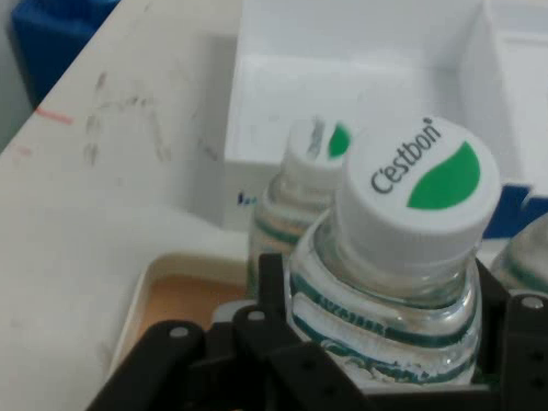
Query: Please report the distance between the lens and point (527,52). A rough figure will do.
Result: Somewhere near 52cm.
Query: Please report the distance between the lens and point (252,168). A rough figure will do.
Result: Somewhere near 42cm.
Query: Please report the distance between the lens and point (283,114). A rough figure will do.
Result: Somewhere near 55cm.
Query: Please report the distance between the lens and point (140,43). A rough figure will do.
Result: Somewhere near 60cm.
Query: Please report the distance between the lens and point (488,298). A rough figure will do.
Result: Somewhere near 16cm.
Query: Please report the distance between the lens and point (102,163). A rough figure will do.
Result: Somewhere near 51cm.
